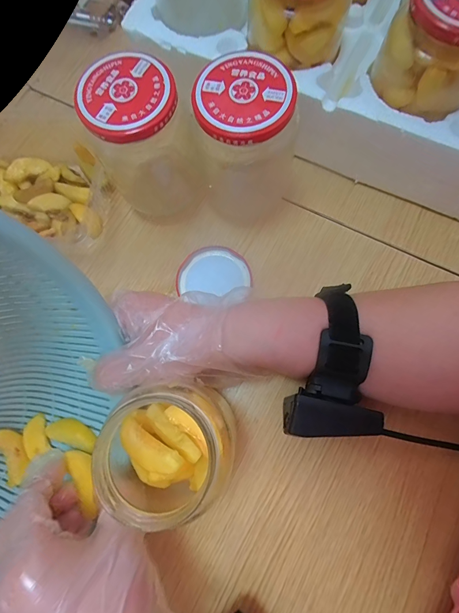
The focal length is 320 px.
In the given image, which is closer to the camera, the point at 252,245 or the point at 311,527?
the point at 311,527

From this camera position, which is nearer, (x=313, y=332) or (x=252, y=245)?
(x=313, y=332)

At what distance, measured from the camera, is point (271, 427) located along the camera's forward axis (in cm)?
28.2

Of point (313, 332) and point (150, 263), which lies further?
point (150, 263)

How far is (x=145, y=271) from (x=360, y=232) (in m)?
0.218

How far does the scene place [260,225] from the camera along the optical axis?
32.7cm

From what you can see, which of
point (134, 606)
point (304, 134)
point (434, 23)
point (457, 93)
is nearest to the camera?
point (134, 606)

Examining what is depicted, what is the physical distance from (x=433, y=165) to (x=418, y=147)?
22 millimetres

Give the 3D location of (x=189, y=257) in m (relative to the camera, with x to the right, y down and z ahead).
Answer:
(-0.039, -0.048, 0.317)

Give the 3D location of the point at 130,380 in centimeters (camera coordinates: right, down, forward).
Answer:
(-6.8, 5.0, 22.0)

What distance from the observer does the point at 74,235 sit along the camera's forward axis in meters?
0.329

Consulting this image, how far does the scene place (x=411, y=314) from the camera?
23.2 cm

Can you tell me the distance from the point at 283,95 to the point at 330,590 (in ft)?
1.210

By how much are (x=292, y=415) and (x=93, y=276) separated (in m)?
0.230

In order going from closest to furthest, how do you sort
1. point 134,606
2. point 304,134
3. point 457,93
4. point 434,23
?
point 134,606
point 434,23
point 457,93
point 304,134

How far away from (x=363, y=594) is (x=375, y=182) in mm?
360

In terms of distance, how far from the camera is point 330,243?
12.65 inches

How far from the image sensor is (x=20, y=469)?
271 mm

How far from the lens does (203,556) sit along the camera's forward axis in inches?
10.30

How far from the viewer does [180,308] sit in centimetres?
24.0

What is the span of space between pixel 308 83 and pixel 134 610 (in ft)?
1.270

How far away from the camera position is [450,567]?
0.834ft

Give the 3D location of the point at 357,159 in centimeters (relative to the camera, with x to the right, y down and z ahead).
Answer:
(12.3, -14.1, 30.9)
